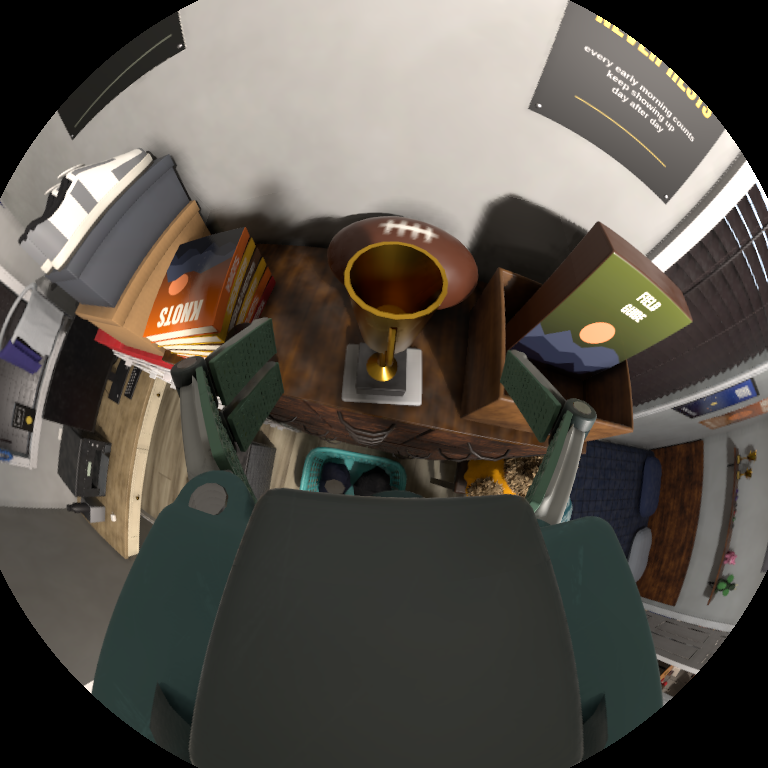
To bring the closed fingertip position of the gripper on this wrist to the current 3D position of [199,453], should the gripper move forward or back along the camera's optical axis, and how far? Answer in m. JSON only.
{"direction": "back", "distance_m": 0.112}

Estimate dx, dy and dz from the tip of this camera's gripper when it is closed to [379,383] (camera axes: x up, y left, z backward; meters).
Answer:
(-0.016, 0.012, -0.204)

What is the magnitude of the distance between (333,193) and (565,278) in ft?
1.363

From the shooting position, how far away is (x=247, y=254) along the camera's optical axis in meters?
0.364

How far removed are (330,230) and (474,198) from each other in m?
0.303

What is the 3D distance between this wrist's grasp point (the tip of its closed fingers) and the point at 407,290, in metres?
0.104

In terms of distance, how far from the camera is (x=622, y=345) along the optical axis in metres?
0.291

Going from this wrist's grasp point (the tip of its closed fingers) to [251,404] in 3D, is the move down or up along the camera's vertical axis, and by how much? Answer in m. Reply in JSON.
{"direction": "down", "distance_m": 0.029}

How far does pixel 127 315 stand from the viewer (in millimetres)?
300

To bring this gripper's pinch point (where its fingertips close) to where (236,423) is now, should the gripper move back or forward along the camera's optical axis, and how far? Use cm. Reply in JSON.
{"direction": "back", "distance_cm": 5.0}

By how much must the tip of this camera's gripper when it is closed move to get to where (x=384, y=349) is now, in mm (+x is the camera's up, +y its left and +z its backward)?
(18, 4, -80)

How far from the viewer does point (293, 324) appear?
0.451 m

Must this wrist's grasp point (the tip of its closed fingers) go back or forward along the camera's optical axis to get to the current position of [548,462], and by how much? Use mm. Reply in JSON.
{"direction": "back", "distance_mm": 97}

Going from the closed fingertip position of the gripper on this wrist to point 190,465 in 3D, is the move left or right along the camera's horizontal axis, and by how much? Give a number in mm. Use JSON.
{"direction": "left", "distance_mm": 62}

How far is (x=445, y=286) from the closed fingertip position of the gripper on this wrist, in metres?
0.078

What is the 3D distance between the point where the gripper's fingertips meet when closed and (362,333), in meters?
0.085

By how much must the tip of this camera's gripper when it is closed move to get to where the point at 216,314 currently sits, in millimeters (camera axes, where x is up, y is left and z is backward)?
(79, 236, -118)

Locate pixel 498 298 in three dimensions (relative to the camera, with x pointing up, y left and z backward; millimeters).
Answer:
(125, -168, -338)

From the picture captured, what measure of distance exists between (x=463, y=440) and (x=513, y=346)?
0.745 ft

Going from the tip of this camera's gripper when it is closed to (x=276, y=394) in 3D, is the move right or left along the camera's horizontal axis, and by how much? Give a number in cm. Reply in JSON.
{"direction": "left", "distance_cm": 8.3}
